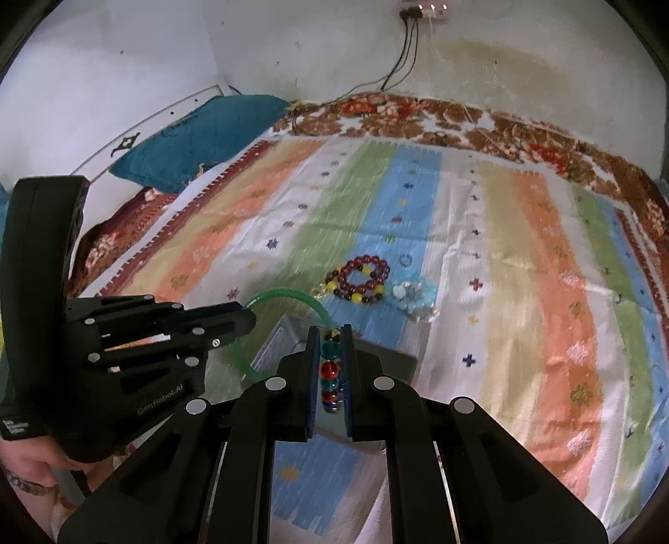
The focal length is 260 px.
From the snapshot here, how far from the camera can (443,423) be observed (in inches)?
2.53

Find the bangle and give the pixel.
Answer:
[284, 293]

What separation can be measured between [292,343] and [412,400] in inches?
8.95

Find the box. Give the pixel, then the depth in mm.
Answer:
(389, 360), 218 mm

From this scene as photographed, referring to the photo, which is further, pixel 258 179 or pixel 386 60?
pixel 386 60

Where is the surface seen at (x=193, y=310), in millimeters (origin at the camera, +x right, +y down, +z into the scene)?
(-89, 23, 145)

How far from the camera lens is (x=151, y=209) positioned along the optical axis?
23.56 inches

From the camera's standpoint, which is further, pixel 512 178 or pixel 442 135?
pixel 442 135

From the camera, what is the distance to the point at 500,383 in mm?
227

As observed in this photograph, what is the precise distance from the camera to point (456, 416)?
2.38 inches

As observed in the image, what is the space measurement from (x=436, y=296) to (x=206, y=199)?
1.899 ft

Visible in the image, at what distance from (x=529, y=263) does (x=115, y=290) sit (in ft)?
2.582

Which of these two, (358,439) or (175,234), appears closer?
(358,439)

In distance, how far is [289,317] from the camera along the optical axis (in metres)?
0.258

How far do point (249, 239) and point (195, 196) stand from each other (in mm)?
319

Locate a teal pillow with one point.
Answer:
[197, 134]

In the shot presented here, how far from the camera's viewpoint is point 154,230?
1.749 feet

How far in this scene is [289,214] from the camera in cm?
48.3

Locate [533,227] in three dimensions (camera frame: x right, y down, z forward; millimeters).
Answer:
(384, -88, 381)

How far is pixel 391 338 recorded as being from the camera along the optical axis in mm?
295
